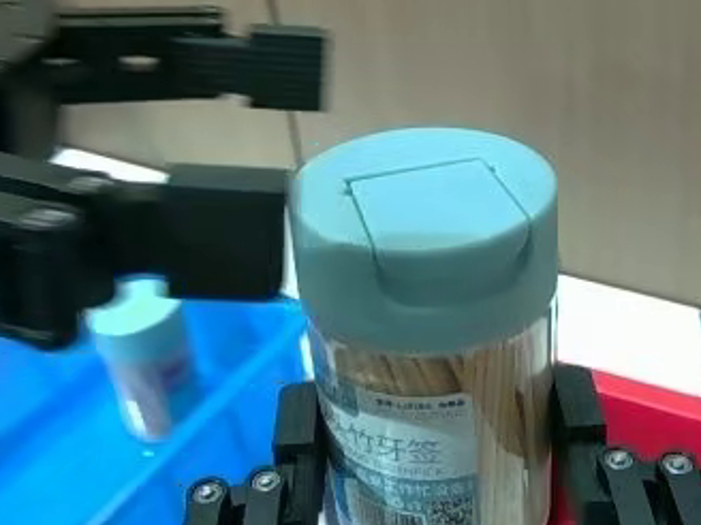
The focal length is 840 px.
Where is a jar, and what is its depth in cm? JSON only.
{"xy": [424, 225], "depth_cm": 12.8}
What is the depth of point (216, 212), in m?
0.12
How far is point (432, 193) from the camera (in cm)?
13.7
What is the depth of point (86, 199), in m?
0.11
